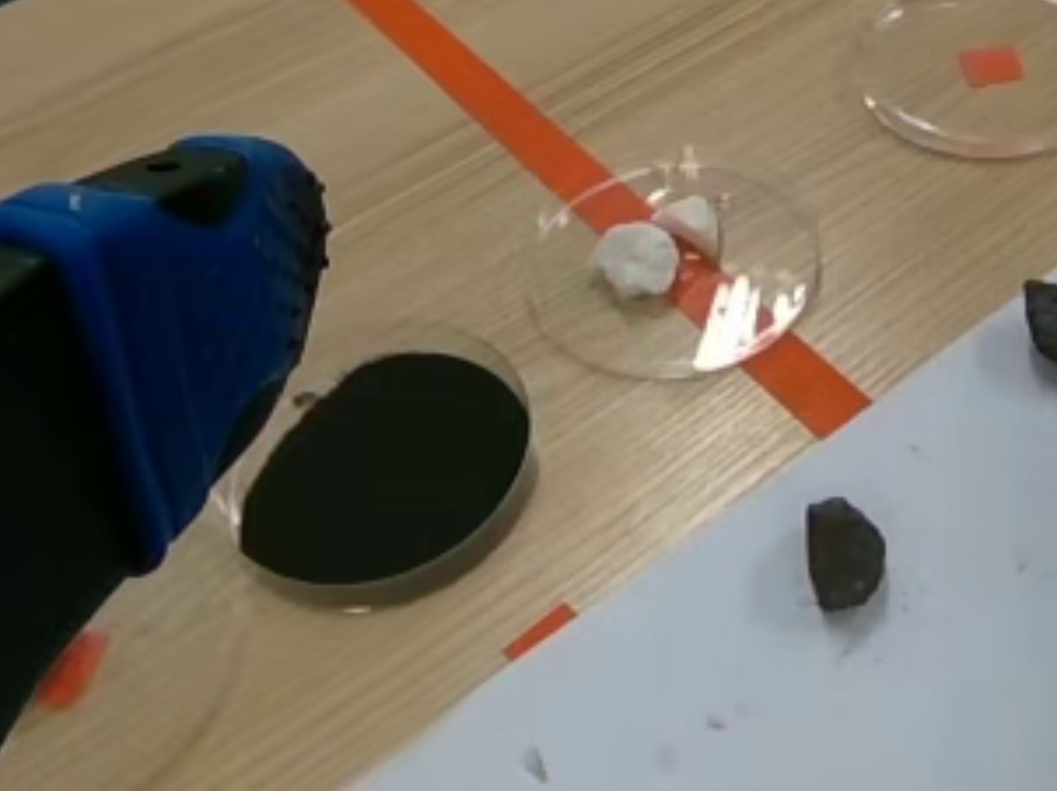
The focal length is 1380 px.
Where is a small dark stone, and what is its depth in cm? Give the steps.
Pixel: (841, 537)
Edge pixels: (845, 502), (845, 610)
Span in pixels = 610 − 502 = 108 px
Real span ≈ 2.6 cm
Distance = focal length × real span ÷ span in pixels = 1380 × 2.6 ÷ 108 = 33.2 cm
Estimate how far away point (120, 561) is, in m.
0.095
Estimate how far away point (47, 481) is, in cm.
8.5
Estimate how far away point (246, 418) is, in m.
0.105
